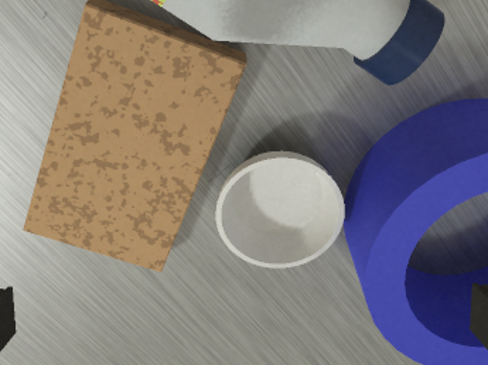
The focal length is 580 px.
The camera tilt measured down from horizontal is 61 degrees.
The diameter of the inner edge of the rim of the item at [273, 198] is 49 mm.
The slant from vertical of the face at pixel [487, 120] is 0 degrees.
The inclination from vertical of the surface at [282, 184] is 90 degrees.
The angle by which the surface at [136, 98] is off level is 0 degrees.
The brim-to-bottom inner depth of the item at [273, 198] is 16 mm.
